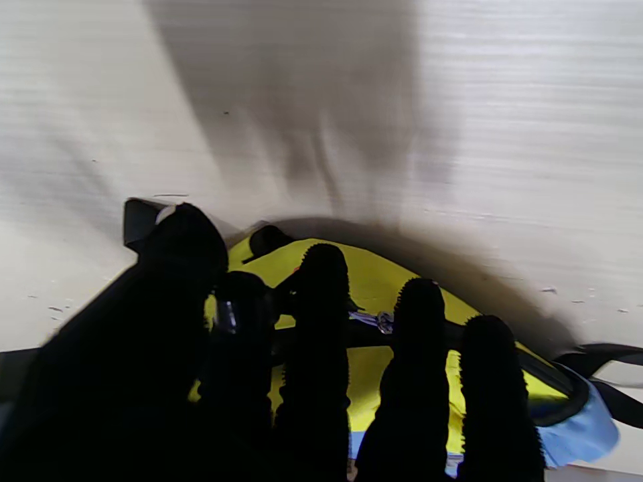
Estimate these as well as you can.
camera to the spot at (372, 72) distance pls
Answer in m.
0.139m
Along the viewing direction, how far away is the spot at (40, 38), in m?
0.152m
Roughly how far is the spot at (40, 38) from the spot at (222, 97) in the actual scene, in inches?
3.1in
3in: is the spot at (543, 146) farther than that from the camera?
Yes
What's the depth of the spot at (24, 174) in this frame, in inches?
9.0in
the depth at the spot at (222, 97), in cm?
16.0cm
